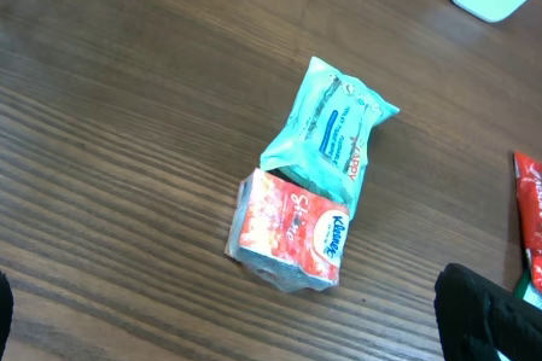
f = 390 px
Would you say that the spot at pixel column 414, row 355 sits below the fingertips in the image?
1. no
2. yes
2
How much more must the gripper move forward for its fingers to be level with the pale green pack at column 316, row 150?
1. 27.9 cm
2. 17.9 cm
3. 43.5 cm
2
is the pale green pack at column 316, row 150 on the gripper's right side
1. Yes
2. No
1
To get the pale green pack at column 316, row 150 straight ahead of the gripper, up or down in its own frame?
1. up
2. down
2
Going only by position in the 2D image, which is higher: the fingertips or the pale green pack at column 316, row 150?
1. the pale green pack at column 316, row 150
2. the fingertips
1
